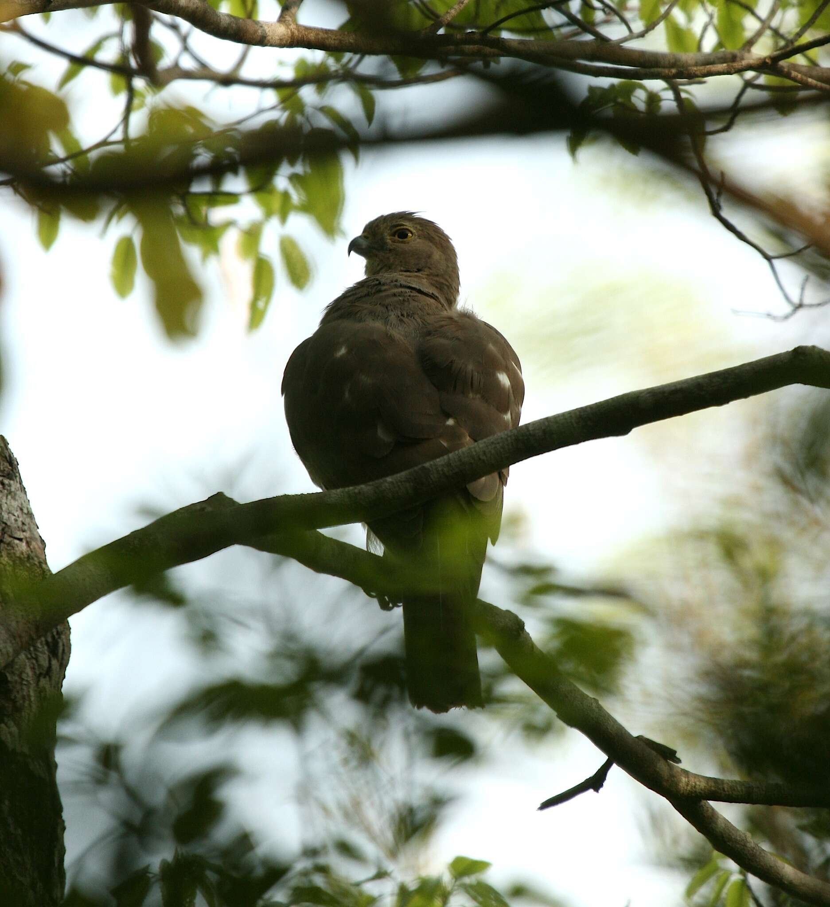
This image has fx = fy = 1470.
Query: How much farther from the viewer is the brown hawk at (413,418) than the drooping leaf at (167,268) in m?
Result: 0.42 meters
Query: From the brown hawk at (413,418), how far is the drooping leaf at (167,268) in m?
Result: 0.44 meters
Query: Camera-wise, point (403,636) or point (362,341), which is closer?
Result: point (403,636)
